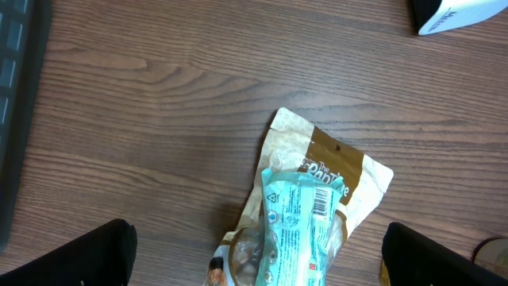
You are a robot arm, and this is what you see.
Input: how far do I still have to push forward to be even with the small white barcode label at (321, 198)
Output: 12.5 cm or so.
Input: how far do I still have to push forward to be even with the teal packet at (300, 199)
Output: 12.4 cm or so.
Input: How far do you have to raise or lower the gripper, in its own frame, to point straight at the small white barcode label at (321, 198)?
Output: You'd move 8.1 cm down.
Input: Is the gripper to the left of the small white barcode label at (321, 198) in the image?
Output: yes
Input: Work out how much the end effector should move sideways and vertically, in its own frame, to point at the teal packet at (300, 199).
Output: Move 4.4 cm to the right and 8.1 cm down.
